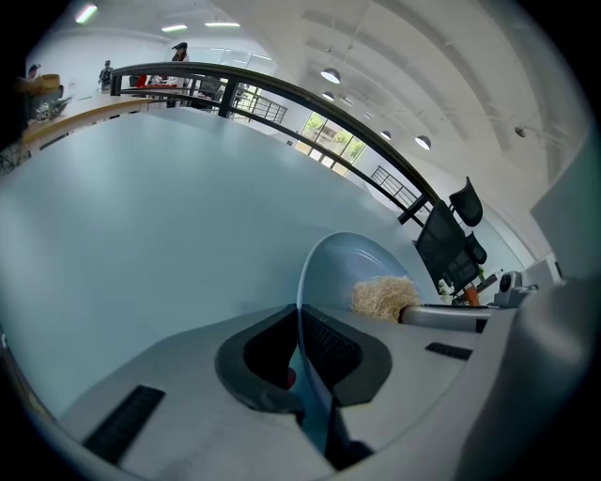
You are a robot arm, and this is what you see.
Operator: What's the depth to the spot at (232, 185)?
Options: 38.2 centimetres | 20.0 centimetres
Robot: 20.0 centimetres
Operator: Checking: how far is the spot at (370, 162) from my camera right now?
Options: 543.0 centimetres | 794.3 centimetres
Robot: 543.0 centimetres
Operator: Is the spot at (254, 109) nearer the camera than the spot at (396, 291), or is it the reverse?
Options: the spot at (254, 109) | the spot at (396, 291)
Robot: the spot at (396, 291)
Operator: Between the spot at (351, 256) and the spot at (335, 178), what's the distance?
Options: 40.1 centimetres | 18.6 centimetres
Robot: 40.1 centimetres
Operator: Would you say the spot at (335, 178) sits under 36 centimetres away from the camera?
Options: Yes | No
Robot: No
Operator: how far apart the spot at (185, 183) and the spot at (396, 291)
Options: 9.3 centimetres | 28.7 centimetres | 16.3 centimetres
Robot: 28.7 centimetres
